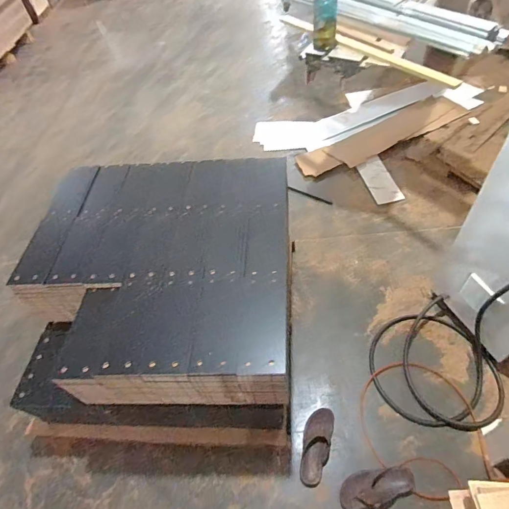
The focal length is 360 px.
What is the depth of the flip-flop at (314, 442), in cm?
134.0
